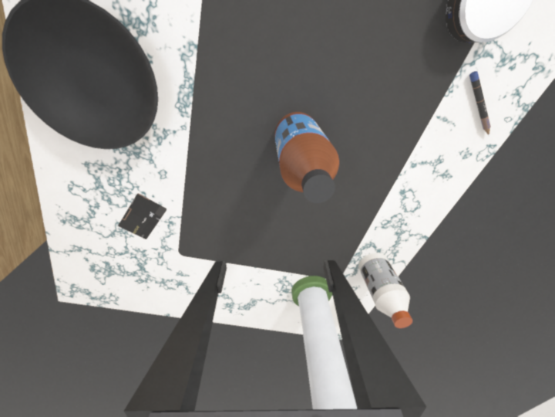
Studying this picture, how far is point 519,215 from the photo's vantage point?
1618 mm

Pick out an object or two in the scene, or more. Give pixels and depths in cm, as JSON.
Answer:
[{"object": "bottle", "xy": [306, 157], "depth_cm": 25.5}, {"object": "pen", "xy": [480, 101], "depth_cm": 37.0}, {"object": "card", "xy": [142, 216], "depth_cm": 45.1}, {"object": "bowl", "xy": [80, 72], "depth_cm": 32.7}]

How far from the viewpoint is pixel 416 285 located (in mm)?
1921

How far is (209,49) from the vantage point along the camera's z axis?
12.77 inches

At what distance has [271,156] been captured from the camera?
0.405 metres

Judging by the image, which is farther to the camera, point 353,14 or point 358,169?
point 358,169

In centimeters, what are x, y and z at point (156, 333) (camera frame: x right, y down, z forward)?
(-98.2, 101.4, 205.6)

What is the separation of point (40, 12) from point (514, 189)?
2074mm

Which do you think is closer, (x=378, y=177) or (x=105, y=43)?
(x=105, y=43)

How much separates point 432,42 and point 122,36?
0.387 meters

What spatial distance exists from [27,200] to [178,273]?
1.315ft

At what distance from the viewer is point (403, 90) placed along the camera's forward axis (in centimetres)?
36.4

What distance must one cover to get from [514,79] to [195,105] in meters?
0.459

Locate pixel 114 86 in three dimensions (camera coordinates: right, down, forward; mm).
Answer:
(-217, -161, 338)

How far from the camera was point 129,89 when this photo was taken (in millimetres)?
340

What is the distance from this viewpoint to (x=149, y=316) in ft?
6.358

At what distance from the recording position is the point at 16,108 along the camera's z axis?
0.498 m

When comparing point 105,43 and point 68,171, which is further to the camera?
point 68,171
